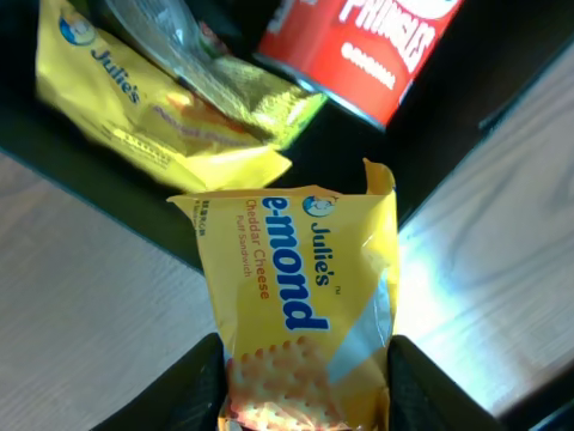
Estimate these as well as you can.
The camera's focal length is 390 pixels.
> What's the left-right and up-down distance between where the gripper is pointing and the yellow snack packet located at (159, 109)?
Translate 2.3 inches left and 1.6 inches up.
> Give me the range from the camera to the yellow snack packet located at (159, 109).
Estimated at 6.4 inches.
